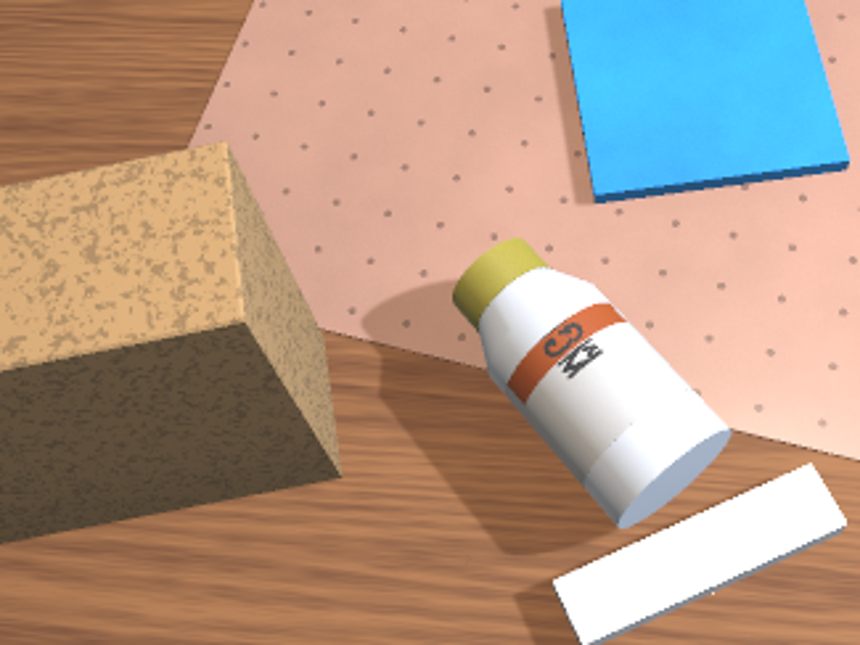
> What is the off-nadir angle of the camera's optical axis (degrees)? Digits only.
25
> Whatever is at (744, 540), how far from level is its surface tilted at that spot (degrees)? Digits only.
0
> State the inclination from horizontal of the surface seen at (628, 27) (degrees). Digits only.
0
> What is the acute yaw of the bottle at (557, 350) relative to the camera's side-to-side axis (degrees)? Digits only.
53
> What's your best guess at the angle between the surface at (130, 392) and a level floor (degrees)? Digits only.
90
